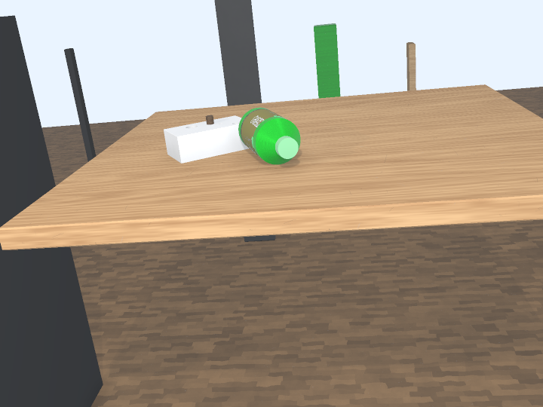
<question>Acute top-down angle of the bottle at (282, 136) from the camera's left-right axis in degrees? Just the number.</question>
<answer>73</answer>
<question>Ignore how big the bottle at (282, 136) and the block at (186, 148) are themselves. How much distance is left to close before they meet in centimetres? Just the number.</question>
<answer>1.5</answer>
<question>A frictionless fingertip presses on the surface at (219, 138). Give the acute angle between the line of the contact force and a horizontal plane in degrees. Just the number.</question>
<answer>0</answer>
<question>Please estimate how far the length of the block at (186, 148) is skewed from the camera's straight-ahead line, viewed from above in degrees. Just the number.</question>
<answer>65</answer>
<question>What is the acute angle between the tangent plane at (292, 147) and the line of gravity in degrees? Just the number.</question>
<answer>0</answer>
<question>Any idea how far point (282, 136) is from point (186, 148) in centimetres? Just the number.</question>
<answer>18.3</answer>
